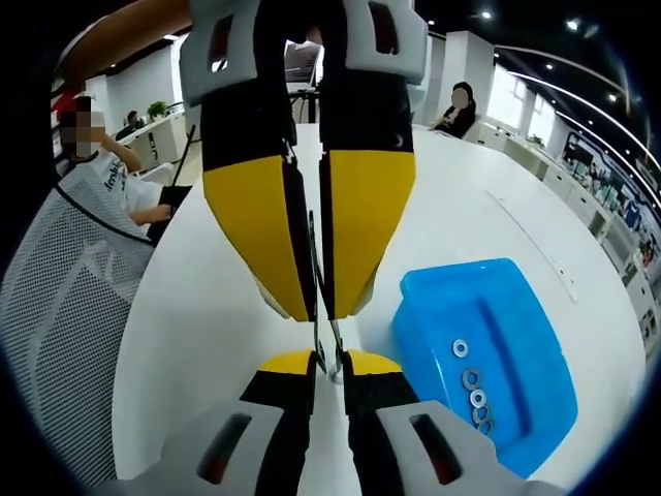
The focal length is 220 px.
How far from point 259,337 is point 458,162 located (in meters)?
0.584

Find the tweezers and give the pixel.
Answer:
(337, 337)

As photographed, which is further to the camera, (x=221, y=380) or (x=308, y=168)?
(x=308, y=168)

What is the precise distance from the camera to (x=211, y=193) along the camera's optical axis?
1.74 inches

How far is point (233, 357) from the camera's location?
0.137 m

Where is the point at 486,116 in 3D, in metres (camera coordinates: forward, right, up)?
(2.901, 3.078, 2.732)

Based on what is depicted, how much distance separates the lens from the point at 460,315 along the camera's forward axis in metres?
0.166

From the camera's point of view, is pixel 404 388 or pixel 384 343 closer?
pixel 404 388

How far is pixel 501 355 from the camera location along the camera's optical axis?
5.26 inches

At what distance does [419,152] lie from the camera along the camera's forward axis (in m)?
0.484

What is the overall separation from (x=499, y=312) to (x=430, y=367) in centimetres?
11.4

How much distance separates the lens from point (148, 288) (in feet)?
0.550

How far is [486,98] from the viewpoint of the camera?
2615mm

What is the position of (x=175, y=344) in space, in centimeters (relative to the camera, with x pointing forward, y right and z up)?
(13.4, -13.1, -7.6)

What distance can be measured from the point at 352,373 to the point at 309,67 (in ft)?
3.074

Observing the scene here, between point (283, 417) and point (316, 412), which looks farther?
point (316, 412)

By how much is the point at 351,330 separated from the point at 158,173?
1.109m

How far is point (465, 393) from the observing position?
11.6cm
